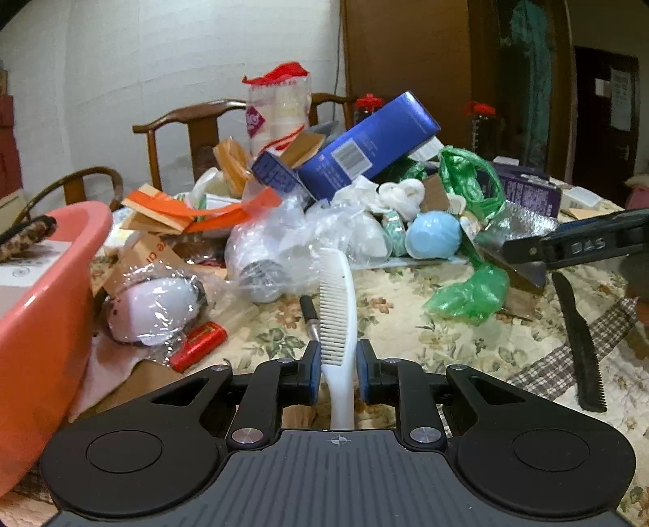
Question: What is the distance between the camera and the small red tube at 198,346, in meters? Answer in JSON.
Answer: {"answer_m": 0.185}

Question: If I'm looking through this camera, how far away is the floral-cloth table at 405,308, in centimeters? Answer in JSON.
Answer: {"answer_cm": 22.9}

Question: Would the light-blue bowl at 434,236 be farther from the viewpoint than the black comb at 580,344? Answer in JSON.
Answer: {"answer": true}

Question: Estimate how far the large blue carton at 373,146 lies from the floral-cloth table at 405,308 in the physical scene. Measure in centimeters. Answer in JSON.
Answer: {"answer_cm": 18.8}

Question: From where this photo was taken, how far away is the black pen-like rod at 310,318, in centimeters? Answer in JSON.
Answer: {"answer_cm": 21.6}

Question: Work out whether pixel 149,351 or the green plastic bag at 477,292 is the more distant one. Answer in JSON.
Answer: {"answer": "green plastic bag at 477,292"}

